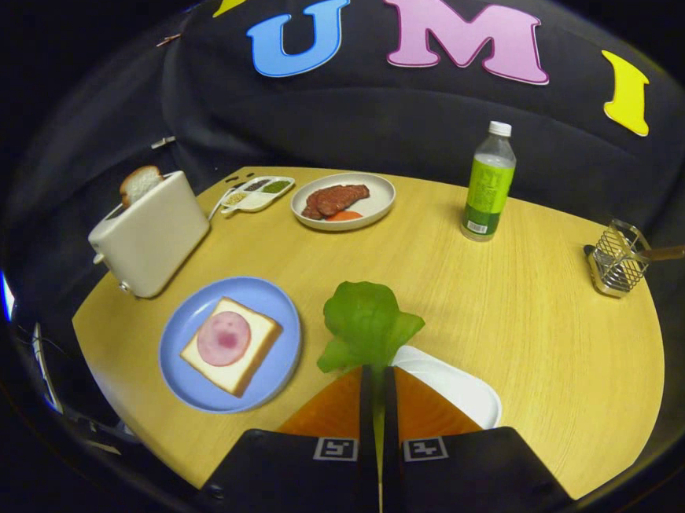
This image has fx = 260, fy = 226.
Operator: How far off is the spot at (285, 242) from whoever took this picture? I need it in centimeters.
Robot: Depth: 44.3cm.
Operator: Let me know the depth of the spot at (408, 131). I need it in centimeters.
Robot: Estimated at 52.5cm.
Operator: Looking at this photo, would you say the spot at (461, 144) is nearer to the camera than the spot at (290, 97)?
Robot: yes
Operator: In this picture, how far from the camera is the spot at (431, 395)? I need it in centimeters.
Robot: It's roughly 10.2cm from the lens.
